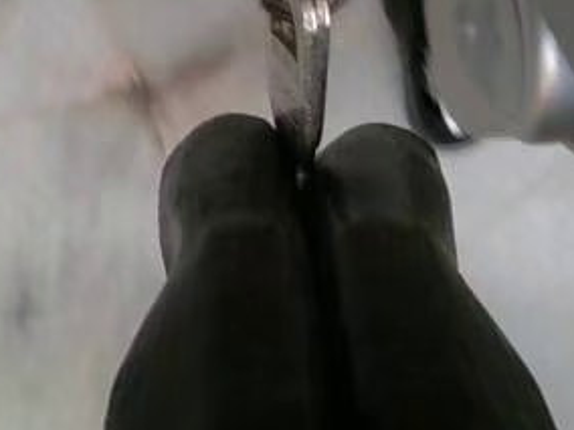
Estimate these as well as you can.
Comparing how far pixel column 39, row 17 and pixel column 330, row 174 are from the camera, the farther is pixel column 39, row 17.
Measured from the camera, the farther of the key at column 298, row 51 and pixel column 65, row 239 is pixel column 65, row 239.
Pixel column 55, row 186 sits 65.8 centimetres from the camera.
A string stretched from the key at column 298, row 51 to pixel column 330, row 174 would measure 1.3 centimetres.
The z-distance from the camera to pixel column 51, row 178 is 65.5 centimetres.
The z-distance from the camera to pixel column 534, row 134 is 27.1 centimetres.
